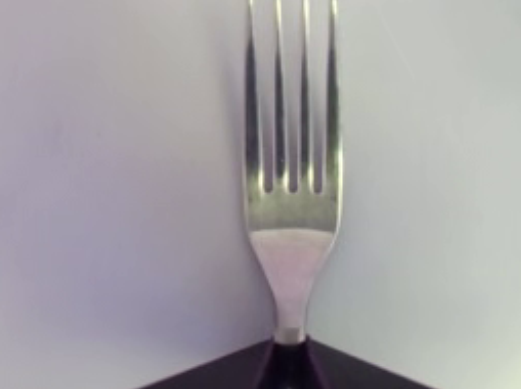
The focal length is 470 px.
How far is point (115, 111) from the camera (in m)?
0.12
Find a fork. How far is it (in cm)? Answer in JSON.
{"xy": [294, 179], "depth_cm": 11.1}
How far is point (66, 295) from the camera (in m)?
0.12
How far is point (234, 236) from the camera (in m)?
0.12
